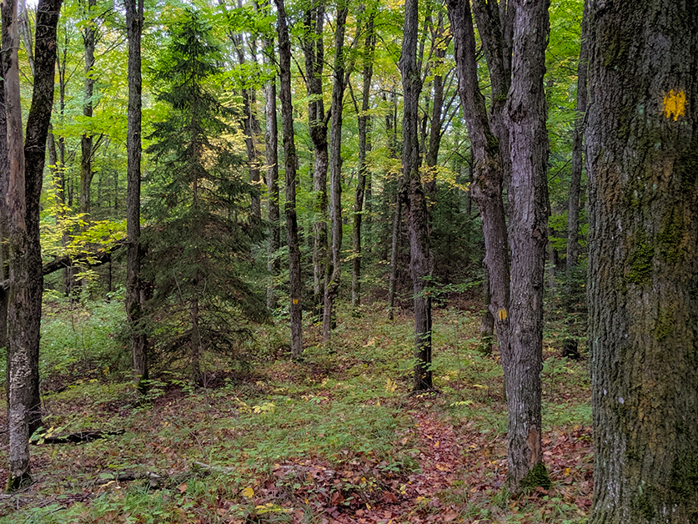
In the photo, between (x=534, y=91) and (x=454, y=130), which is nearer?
(x=534, y=91)

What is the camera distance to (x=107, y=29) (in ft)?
58.9

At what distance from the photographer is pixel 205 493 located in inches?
211

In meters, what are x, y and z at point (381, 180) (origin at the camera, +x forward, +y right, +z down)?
(22.32, 1.64, -3.99)

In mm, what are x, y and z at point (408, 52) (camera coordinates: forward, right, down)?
(9011, 1191, -4161)

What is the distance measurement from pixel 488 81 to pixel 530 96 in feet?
46.5

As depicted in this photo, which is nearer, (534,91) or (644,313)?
(644,313)

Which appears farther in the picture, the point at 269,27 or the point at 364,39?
the point at 364,39

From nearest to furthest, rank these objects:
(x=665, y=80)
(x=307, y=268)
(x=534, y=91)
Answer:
(x=665, y=80)
(x=534, y=91)
(x=307, y=268)

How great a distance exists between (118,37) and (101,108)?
4.15 metres

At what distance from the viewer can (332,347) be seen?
554 inches

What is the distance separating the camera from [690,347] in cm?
243

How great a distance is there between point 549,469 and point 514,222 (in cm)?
311

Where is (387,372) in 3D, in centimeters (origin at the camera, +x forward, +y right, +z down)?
(1163, 100, 283)

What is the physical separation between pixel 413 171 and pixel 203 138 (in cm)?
490

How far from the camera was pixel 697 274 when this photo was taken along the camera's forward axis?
2453mm

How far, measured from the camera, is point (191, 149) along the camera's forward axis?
10.6 metres

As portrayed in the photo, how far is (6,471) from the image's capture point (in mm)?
7089

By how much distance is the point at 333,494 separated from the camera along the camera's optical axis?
18.0ft

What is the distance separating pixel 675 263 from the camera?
2.43m

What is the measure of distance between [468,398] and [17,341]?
7717 millimetres

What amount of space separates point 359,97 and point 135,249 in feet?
45.1

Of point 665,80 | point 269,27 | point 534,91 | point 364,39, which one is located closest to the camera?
point 665,80
